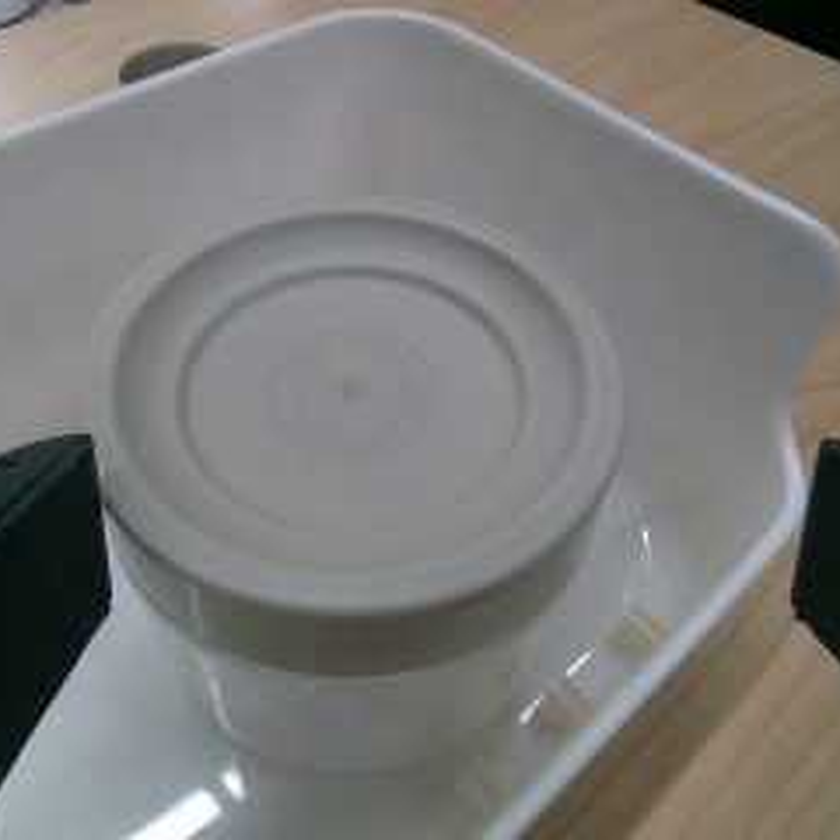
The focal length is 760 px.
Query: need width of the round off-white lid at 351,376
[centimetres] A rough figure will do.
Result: 7
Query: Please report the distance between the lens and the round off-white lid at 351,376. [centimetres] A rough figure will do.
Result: 12
